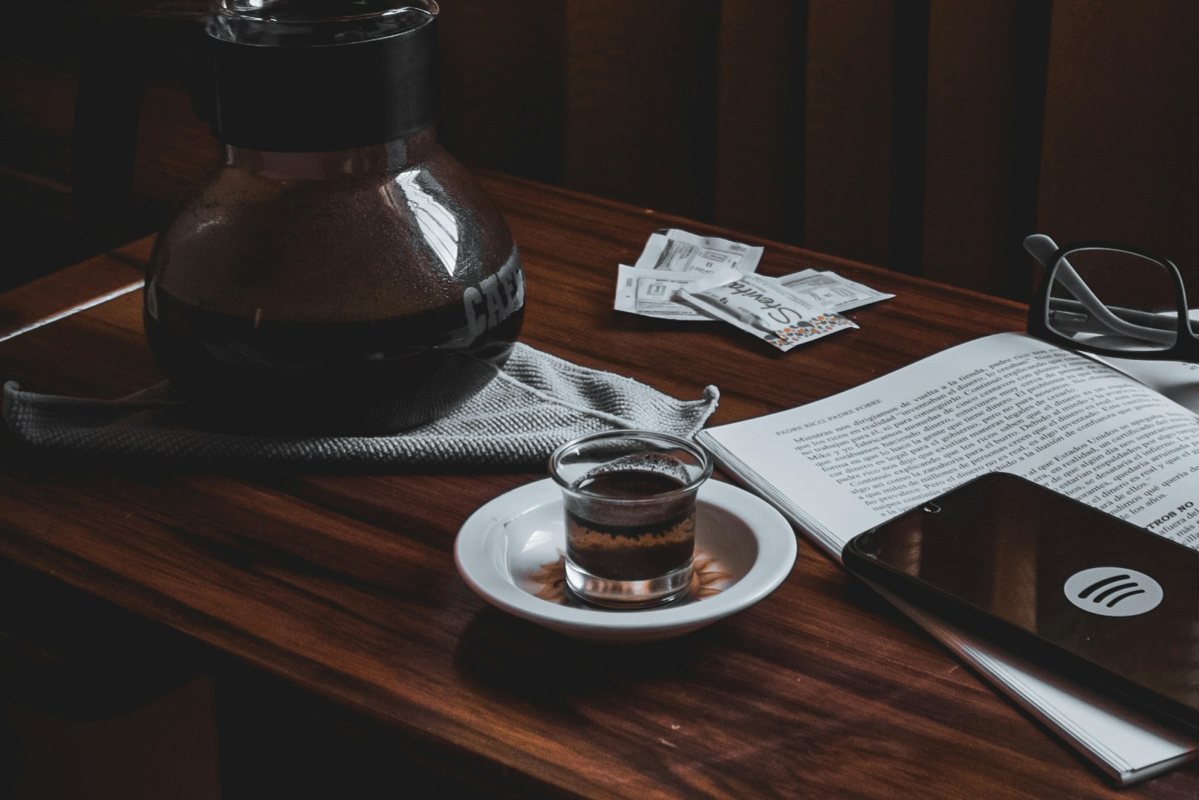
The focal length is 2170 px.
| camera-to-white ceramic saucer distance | 26.6 inches |
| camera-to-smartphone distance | 24.4 inches |
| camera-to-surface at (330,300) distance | 28.7 inches |
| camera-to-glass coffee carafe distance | 29.1 inches |
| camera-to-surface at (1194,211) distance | 41.5 inches |
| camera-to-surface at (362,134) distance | 28.9 inches |
